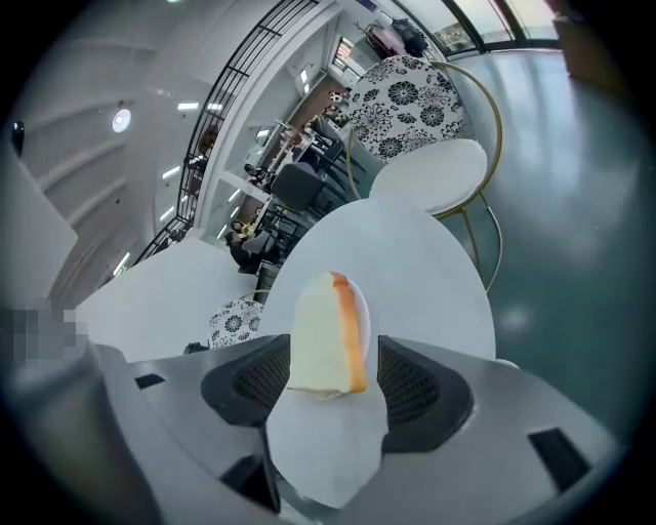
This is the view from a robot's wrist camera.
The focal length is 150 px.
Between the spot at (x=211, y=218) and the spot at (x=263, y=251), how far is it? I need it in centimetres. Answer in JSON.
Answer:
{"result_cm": 392.7}
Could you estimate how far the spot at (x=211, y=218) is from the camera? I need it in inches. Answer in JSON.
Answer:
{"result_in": 176.2}
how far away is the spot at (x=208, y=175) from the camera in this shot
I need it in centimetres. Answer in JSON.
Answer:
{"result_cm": 320.5}
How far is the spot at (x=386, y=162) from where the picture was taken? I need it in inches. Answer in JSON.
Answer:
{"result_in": 21.3}
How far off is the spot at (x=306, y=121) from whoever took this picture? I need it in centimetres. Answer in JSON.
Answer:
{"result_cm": 433.6}
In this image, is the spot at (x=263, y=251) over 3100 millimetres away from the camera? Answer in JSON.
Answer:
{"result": false}
